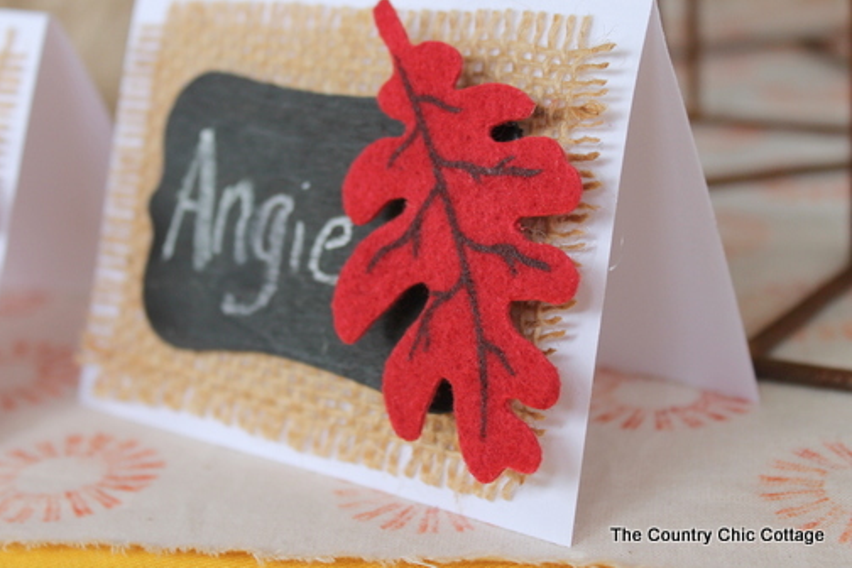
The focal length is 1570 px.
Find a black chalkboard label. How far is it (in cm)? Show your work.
Pixel: (262, 225)
Opposite edges: (239, 76), (279, 354)
Span in the image = √((279 - 239)² + (354 - 76)²) = 281 px
True span ≈ 5.6 cm
Depth = focal length × true span / span in the image = 1570 × 5.6 / 281 = 31.3 cm
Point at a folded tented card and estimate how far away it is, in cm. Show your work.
Pixel: (401, 234)
Opposite edges: (112, 193), (726, 274)
Span in the image = √((726 - 112)² + (274 - 193)²) = 619 px
True span ≈ 11.6 cm
Depth = focal length × true span / span in the image = 1570 × 11.6 / 619 = 29.4 cm
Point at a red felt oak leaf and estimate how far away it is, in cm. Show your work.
Pixel: (457, 251)
Opposite edges: (386, 0), (484, 480)
Span in the image = √((484 - 386)² + (480 - 0)²) = 490 px
True span ≈ 8.7 cm
Depth = focal length × true span / span in the image = 1570 × 8.7 / 490 = 27.9 cm
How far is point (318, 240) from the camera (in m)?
0.30
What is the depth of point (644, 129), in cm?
28.5
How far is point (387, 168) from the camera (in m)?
0.28
